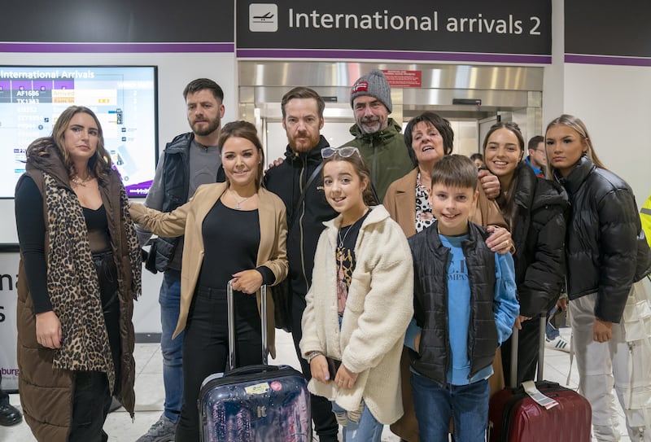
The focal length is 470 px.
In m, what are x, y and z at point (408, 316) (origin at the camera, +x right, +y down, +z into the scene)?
(0.31, 0.35, 1.73)

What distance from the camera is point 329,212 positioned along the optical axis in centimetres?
209

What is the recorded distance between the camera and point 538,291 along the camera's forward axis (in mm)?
1993

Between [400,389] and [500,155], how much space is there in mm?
1097

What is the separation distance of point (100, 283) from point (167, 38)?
10.5 feet

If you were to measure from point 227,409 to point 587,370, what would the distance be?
173 centimetres

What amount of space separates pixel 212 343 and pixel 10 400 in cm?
215

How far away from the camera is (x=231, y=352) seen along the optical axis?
192cm

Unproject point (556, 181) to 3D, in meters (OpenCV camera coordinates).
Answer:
(1.10, -0.19, 2.24)

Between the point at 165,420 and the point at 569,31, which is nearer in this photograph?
the point at 165,420

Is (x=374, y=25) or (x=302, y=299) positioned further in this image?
(x=374, y=25)

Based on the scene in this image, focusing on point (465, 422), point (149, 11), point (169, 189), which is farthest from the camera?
point (149, 11)

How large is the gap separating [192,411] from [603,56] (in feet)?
16.9

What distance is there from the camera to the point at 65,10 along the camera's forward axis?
438 centimetres

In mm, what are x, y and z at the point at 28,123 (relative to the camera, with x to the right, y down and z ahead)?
(-2822, -929, 4488)

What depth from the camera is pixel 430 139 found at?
208cm

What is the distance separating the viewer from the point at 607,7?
490cm

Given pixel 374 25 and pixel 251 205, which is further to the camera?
pixel 374 25

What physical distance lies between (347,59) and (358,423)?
12.4 ft

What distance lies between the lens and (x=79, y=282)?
6.22 feet

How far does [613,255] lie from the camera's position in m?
2.10

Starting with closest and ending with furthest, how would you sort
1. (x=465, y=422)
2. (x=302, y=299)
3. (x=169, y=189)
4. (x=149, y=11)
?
(x=465, y=422) → (x=302, y=299) → (x=169, y=189) → (x=149, y=11)

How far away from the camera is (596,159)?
2.27m
